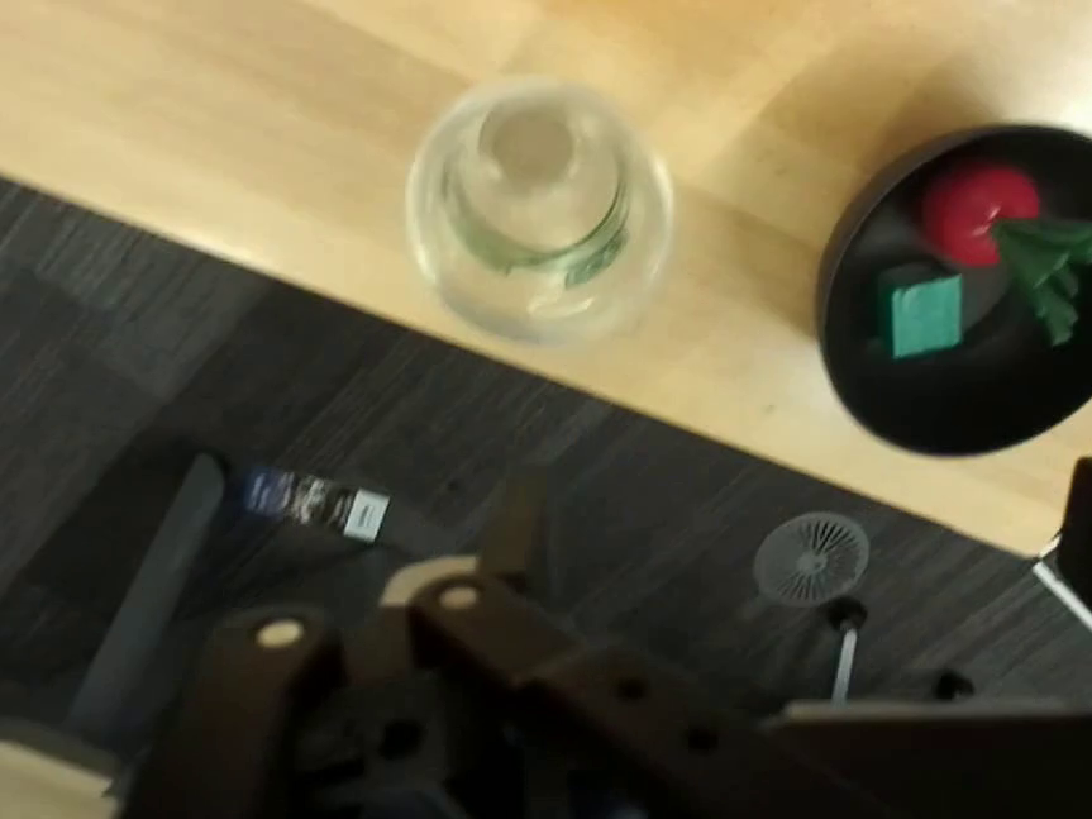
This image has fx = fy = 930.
The physical width of the cups located at (542,210) comes out to 12 centimetres.
